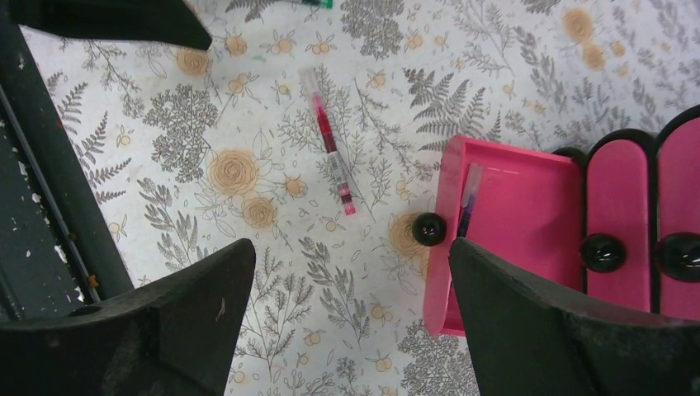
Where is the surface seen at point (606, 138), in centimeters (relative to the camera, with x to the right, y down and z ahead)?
(20.9, -5.3, 29.2)

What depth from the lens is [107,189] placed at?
28.9 centimetres

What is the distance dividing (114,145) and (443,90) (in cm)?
30.4

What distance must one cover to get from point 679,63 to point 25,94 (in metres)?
0.681

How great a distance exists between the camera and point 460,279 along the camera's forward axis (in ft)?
0.442

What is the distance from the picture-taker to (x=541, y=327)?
0.076 m

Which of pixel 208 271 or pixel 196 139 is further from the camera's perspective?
pixel 196 139

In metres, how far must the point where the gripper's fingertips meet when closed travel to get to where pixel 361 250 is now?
0.180

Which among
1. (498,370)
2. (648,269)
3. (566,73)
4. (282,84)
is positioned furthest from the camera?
(566,73)

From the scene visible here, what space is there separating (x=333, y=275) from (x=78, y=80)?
269 mm

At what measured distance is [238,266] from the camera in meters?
0.129

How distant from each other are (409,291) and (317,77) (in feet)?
0.717

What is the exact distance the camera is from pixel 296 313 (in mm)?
311

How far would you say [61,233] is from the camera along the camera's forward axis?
0.923 ft

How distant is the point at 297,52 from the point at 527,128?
0.249m

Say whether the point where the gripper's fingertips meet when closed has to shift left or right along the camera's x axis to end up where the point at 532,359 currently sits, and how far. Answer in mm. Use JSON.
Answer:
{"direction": "right", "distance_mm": 41}

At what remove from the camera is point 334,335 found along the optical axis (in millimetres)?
316

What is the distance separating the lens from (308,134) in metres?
0.328

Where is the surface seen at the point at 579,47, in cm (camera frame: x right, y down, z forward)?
(25.7, -17.6, 40.1)

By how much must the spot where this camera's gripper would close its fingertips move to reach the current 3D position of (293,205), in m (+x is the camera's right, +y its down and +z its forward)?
(-0.053, -0.016, 0.170)

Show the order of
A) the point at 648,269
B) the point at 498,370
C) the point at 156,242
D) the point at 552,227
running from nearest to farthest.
1. the point at 498,370
2. the point at 648,269
3. the point at 156,242
4. the point at 552,227

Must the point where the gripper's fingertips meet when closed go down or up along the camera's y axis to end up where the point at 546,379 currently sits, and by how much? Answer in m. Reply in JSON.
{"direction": "down", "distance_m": 0.019}

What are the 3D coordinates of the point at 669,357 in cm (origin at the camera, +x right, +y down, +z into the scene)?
(4.3, 2.1, 4.8)

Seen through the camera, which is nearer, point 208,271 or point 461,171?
point 208,271

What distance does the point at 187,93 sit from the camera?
1.014ft

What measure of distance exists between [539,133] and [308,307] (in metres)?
0.297

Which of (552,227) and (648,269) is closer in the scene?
(648,269)
